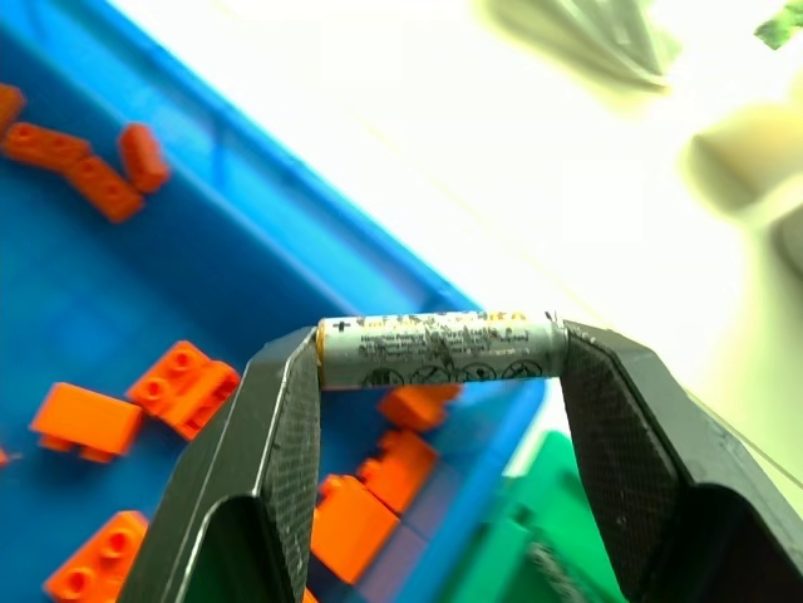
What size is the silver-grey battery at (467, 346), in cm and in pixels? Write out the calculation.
Physical size ≈ 4.7 cm
Edges: (319, 355), (566, 341)
Size in pixels = √((566 − 319)² + (355 − 341)²) = 247 px
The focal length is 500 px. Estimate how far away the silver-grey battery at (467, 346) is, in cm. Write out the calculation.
Depth = focal length × physical size ÷ size in pixels = 500 × 4.7 ÷ 247 = 9.5 cm
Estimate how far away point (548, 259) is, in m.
0.293
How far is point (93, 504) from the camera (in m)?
0.177
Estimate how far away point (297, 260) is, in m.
0.232
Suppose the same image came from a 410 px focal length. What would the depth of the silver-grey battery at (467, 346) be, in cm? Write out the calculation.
Depth = focal length × physical size ÷ size in pixels = 410 × 4.7 ÷ 247 = 7.8 cm
